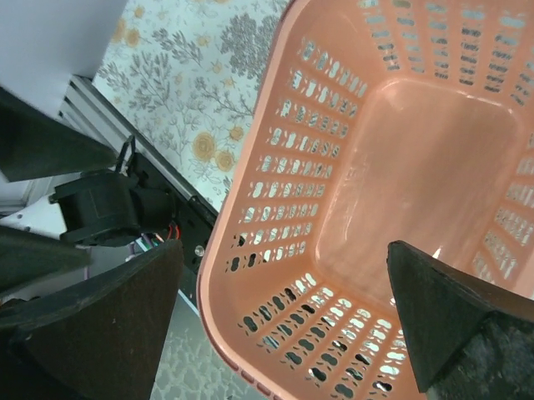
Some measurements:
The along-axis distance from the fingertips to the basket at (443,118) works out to 21 centimetres.
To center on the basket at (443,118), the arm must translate right.
